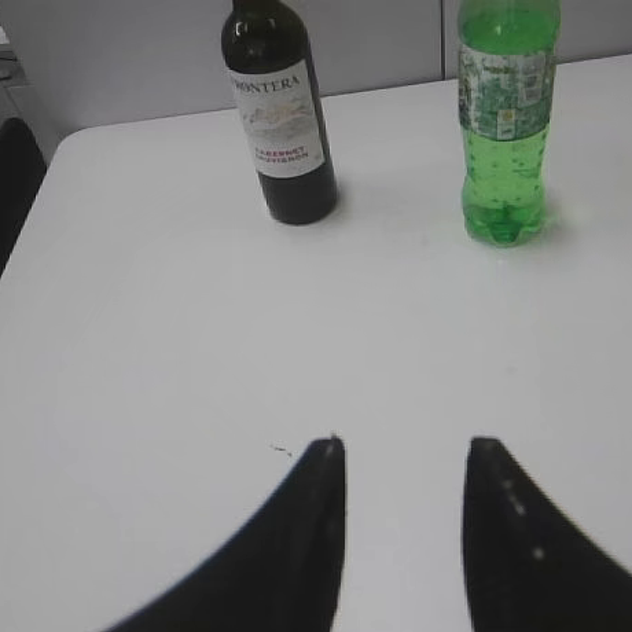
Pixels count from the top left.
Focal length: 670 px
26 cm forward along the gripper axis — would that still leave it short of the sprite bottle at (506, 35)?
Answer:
Yep
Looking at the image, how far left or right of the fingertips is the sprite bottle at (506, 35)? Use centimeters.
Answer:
Right by 6.5 cm
